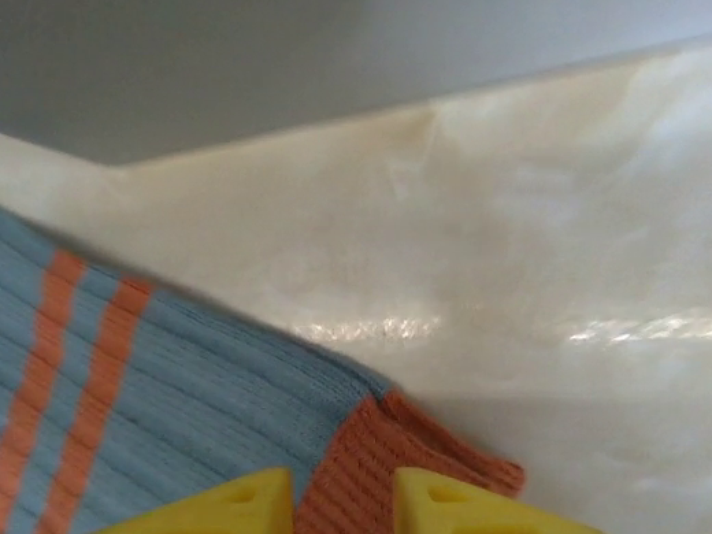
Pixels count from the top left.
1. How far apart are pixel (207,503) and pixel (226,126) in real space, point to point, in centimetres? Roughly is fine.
Roughly 9 cm in a straight line.
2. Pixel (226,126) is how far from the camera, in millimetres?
The camera is 131 mm from pixel (226,126).
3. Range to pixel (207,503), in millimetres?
Estimated at 74 mm.
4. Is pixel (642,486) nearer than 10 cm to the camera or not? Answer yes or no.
No
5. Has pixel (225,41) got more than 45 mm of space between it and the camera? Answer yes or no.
Yes
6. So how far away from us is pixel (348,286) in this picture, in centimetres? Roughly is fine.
Roughly 14 cm from the viewpoint.
